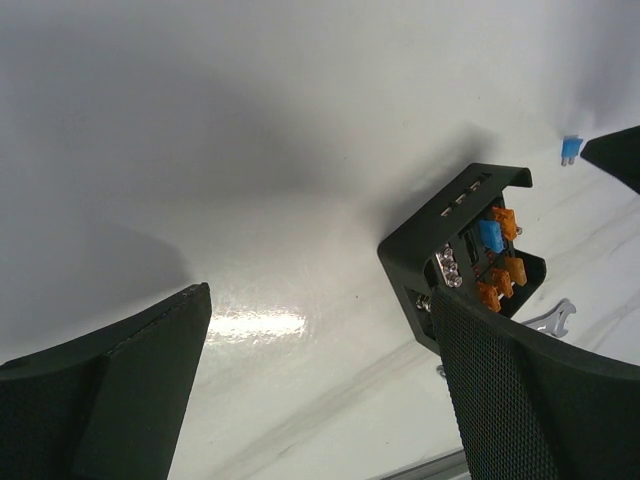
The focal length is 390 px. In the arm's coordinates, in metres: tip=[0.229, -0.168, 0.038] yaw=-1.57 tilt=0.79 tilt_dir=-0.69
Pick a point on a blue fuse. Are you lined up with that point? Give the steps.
Blue fuse: pixel (490, 229)
Spot straight below the gripper: (268, 264)
Offset right in the picture ~ 0.112 m
Offset up in the picture ~ 0.007 m
Picture right, in the arm's axes = (cos(yaw), sin(yaw)) = (cos(-1.57), sin(-1.57)) = (0.001, -1.000)
Picture up, in the arm's axes = (-sin(yaw), cos(yaw)) = (1.000, 0.001)
Move = offset right * picture right + offset up * picture up = 0.112 * (0.001, -1.000) + 0.007 * (1.000, 0.001) = (0.007, -0.112) m
Target = tip + move = (0.229, -0.168) + (0.007, -0.112) = (0.236, -0.280) m
Distance to move = sqrt(0.007**2 + (-0.112)**2) = 0.112 m
Lined up (within 0.02 m)? 0.112 >= 0.02, so no
